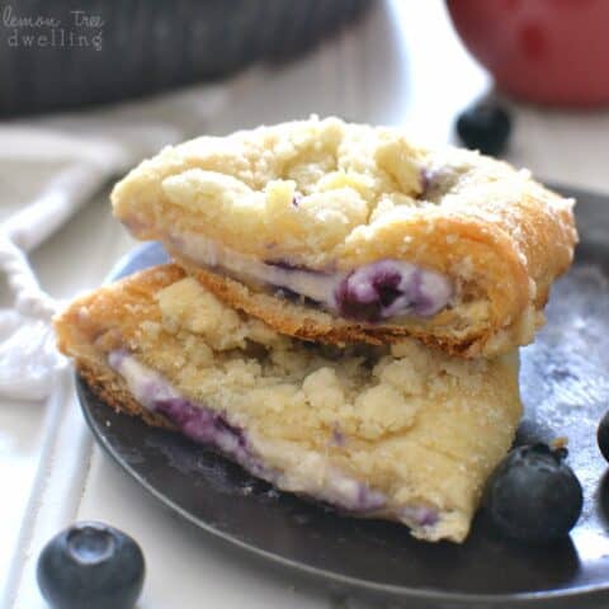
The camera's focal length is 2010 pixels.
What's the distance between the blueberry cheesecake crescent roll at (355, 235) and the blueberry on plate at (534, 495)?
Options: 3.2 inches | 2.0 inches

2.0 inches

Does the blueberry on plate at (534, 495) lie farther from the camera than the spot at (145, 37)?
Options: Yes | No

No

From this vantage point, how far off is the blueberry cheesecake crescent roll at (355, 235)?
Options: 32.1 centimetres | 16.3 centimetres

32.1 centimetres

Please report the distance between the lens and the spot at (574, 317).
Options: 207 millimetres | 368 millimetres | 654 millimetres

368 millimetres

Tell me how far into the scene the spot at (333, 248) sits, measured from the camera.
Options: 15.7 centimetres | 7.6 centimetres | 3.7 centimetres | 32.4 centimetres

32.4 centimetres

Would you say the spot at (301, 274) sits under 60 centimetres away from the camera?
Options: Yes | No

Yes

